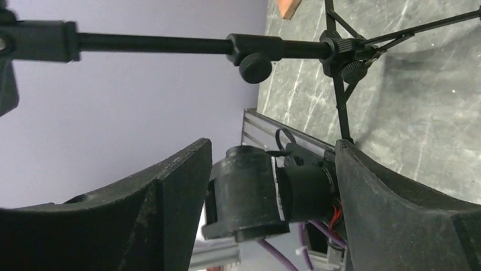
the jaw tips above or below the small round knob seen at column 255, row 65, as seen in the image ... below
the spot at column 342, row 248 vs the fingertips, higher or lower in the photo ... lower
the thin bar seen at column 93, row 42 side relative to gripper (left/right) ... left
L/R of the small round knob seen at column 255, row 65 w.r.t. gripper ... left
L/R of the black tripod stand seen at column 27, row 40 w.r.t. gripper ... left
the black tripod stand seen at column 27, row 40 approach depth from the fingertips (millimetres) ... 31
